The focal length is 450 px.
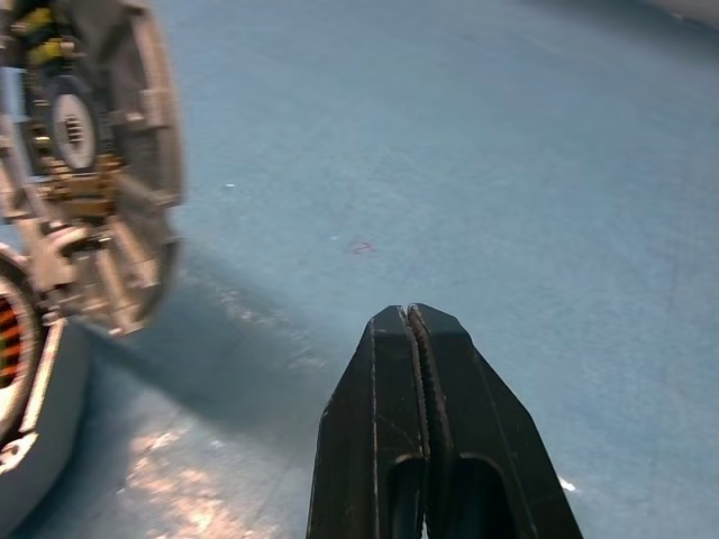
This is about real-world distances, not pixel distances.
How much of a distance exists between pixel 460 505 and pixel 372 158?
0.614ft

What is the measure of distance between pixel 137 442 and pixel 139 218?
0.249 ft

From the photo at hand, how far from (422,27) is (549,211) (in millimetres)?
184

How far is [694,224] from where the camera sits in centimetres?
22.6

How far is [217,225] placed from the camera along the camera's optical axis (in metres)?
0.190

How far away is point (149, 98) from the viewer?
0.268 ft

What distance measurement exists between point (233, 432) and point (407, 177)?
14.2 centimetres

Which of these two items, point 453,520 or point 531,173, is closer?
point 453,520

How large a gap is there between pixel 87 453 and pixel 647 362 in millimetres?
200

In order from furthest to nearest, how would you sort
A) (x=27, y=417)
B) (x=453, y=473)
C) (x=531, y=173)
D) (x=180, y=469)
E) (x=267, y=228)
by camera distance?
(x=531, y=173) → (x=267, y=228) → (x=180, y=469) → (x=27, y=417) → (x=453, y=473)

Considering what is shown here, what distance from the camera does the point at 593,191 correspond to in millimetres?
232

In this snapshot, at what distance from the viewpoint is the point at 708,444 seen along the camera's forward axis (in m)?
0.156

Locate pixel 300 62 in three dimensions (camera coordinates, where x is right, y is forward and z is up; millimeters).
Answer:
(-32, 274, 127)

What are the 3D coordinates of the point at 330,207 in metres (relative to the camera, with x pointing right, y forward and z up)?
(-0.010, 0.204, 0.028)

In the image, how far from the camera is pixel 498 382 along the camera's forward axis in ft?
0.236

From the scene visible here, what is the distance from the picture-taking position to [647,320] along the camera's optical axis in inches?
7.30

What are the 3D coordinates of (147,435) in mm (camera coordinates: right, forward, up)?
(-63, 136, -52)

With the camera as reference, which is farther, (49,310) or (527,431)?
(49,310)

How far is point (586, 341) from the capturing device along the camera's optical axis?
17.6 centimetres

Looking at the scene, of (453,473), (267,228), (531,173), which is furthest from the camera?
(531,173)

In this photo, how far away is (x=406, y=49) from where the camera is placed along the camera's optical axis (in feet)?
0.979

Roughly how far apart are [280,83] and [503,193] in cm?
14.1

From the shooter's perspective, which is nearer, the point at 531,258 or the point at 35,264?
the point at 35,264
